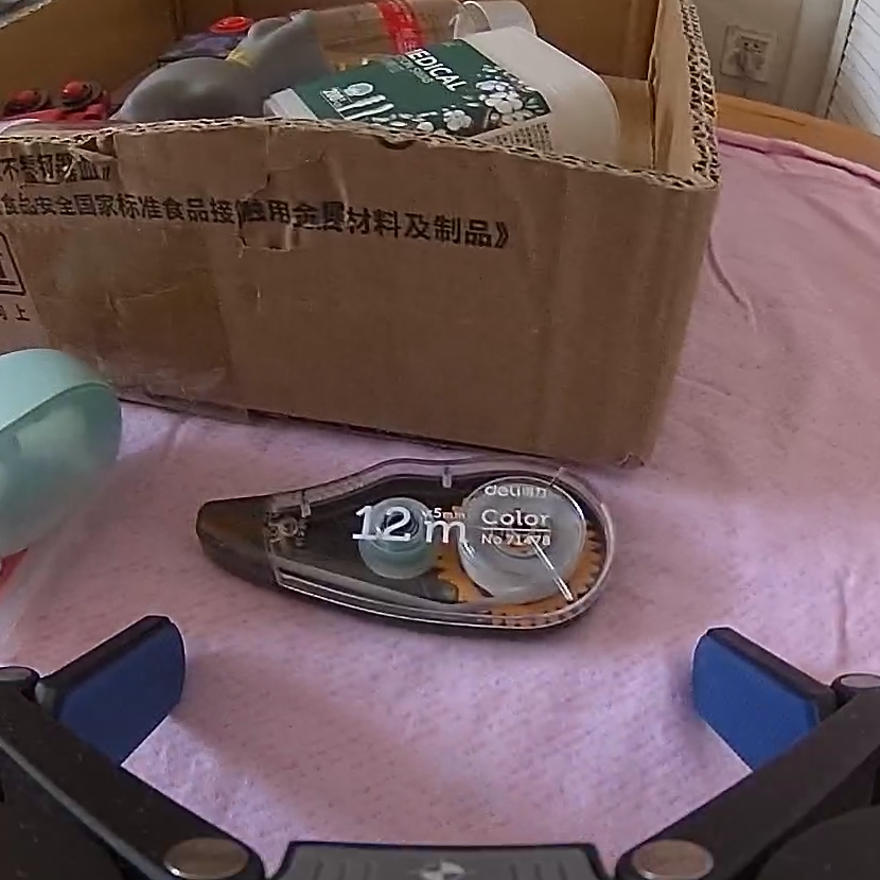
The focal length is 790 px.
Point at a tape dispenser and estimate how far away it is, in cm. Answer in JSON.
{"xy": [416, 543], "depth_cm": 15.3}
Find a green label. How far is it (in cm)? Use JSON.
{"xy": [458, 97], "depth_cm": 19.1}
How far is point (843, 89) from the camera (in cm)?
99.4
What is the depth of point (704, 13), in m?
1.065
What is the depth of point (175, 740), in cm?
13.7
